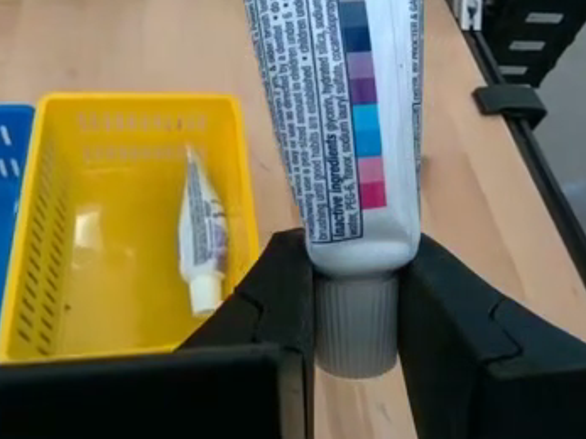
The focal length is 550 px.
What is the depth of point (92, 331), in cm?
28.8
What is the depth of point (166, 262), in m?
0.318
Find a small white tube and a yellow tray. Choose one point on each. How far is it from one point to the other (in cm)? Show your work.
Small white tube: pixel (203, 223), depth ≈ 30.8 cm
Yellow tray: pixel (98, 296), depth ≈ 30.0 cm
Gap in the image plane ≈ 6.8 cm
Depth gap = 30.8 - 30.0 = 0.8 cm
Distance = √(gap in the image plane² + depth gap²) = √(6.8² + 0.8²) = 6.8 cm
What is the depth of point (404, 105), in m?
0.082
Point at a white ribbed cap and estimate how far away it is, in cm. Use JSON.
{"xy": [357, 299], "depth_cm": 8.8}
